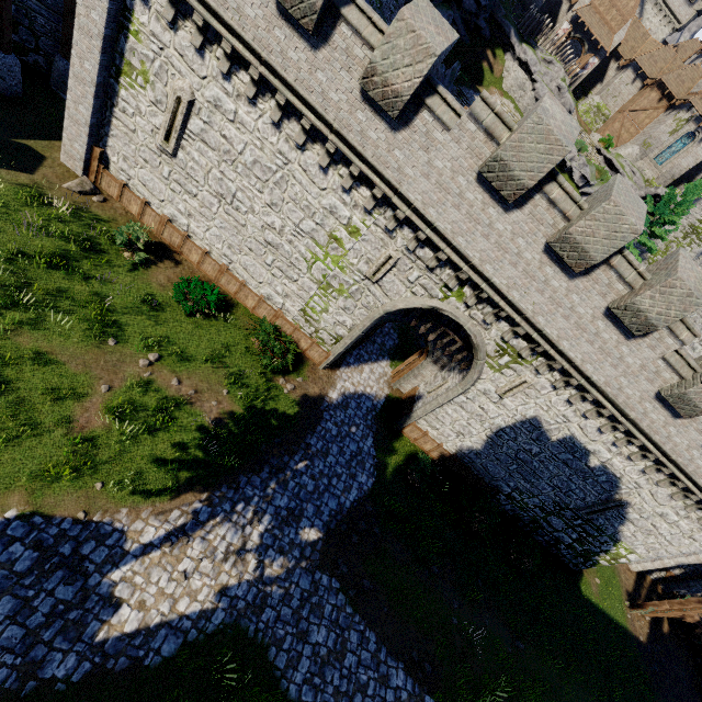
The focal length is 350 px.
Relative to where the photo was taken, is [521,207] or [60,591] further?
[521,207]

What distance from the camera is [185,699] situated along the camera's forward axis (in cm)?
815

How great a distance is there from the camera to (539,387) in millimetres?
14242

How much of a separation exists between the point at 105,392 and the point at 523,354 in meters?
14.3

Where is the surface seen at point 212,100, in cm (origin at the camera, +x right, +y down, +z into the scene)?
(-459, -828, 1160)

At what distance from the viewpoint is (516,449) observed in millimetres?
16516

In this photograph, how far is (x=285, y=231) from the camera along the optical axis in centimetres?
1355

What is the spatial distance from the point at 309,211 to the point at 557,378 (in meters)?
11.5

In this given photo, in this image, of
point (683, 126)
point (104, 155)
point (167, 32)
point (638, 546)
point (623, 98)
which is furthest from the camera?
point (623, 98)

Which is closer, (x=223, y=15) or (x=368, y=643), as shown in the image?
(x=223, y=15)

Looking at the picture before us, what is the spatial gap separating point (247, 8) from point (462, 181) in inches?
296

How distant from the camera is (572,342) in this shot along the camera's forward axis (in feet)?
40.2

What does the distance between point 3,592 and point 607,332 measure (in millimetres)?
17424

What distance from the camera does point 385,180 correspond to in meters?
11.0

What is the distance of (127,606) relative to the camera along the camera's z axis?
8438mm

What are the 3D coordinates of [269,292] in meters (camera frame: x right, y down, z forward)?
(-3.59, -2.58, 15.41)

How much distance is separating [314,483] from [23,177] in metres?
15.4

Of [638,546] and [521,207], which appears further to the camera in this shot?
[638,546]

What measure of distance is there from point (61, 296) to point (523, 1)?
181ft

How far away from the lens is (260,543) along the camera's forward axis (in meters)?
11.0

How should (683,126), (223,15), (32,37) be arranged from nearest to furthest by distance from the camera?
(223,15), (32,37), (683,126)

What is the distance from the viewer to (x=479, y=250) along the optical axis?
1138 centimetres

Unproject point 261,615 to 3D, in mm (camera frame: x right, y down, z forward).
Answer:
(-2535, 7511, 9953)
